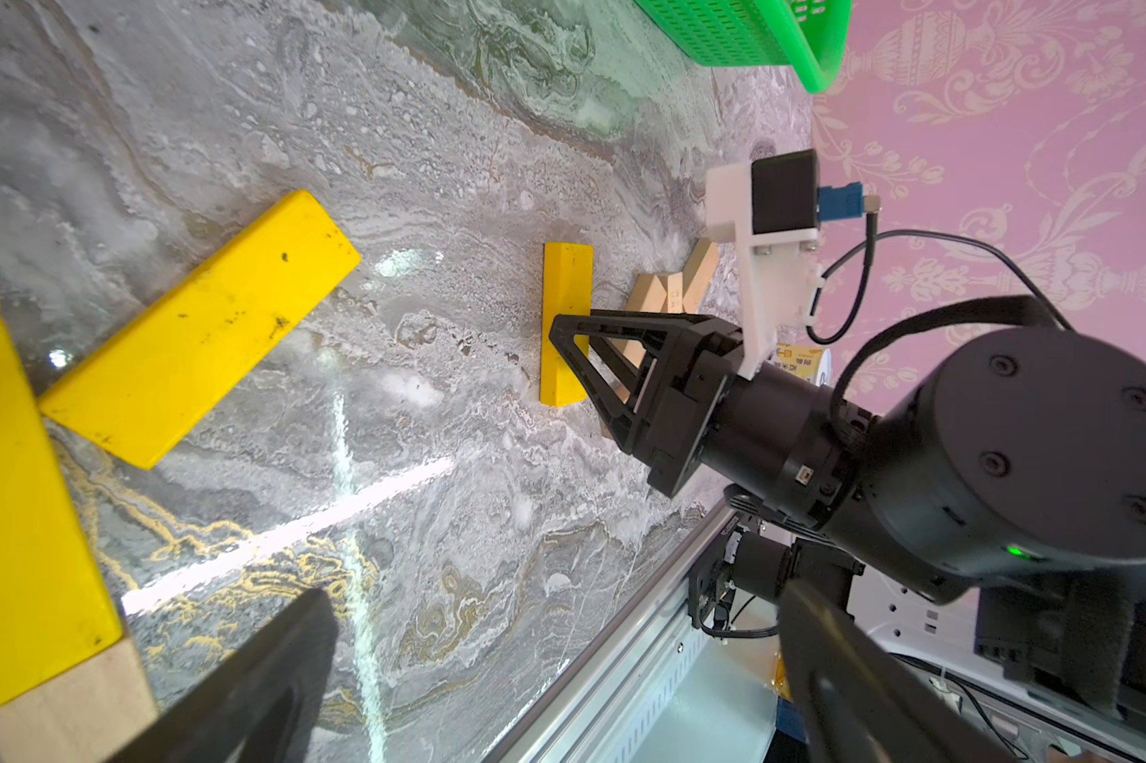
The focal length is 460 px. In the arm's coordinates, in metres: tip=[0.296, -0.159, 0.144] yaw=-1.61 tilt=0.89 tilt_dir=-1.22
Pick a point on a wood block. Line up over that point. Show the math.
Wood block: pixel (86, 713)
Spot straight below the gripper: (306, 446)
Offset right in the picture ≈ -0.068 m
Offset up in the picture ≈ -0.052 m
Picture right, in the arm's axes = (cos(yaw), sin(yaw)) = (cos(-1.61), sin(-1.61)) = (-0.039, -0.999)
Picture up, in the arm's axes = (-sin(yaw), cos(yaw)) = (0.999, -0.039)
Move = offset right × picture right + offset up × picture up = -0.068 × (-0.039, -0.999) + (-0.052) × (0.999, -0.039) = (-0.049, 0.070) m
Goal = tip + move = (0.296, -0.159) + (-0.049, 0.070) = (0.247, -0.089) m
Length of the move = √((-0.049)² + 0.070²) = 0.085 m
Lined up before moving (within 0.02 m)? 0.085 ≥ 0.02, so no
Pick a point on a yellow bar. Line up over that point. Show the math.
Yellow bar: pixel (569, 260)
Spot straight below the gripper: (306, 446)
Offset right in the picture ≈ 0.144 m
Offset up in the picture ≈ 0.067 m
Picture right, in the arm's axes = (cos(yaw), sin(yaw)) = (cos(-1.61), sin(-1.61)) = (-0.039, -0.999)
Picture up, in the arm's axes = (-sin(yaw), cos(yaw)) = (0.999, -0.039)
Move = offset right × picture right + offset up × picture up = 0.144 × (-0.039, -0.999) + 0.067 × (0.999, -0.039) = (0.061, -0.146) m
Goal = tip + move = (0.296, -0.159) + (0.061, -0.146) = (0.357, -0.305) m
Length of the move = √(0.061² + (-0.146)²) = 0.158 m
Lined up before moving (within 0.02 m)? 0.158 ≥ 0.02, so no
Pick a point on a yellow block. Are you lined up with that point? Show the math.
Yellow block: pixel (150, 382)
Spot straight below the gripper: (306, 446)
Offset right in the picture ≈ -0.044 m
Offset up in the picture ≈ 0.034 m
Picture right, in the arm's axes = (cos(yaw), sin(yaw)) = (cos(-1.61), sin(-1.61)) = (-0.039, -0.999)
Picture up, in the arm's axes = (-sin(yaw), cos(yaw)) = (0.999, -0.039)
Move = offset right × picture right + offset up × picture up = -0.044 × (-0.039, -0.999) + 0.034 × (0.999, -0.039) = (0.036, 0.043) m
Goal = tip + move = (0.296, -0.159) + (0.036, 0.043) = (0.332, -0.116) m
Length of the move = √(0.036² + 0.043²) = 0.056 m
Lined up (within 0.02 m)? 0.056 ≥ 0.02, so no
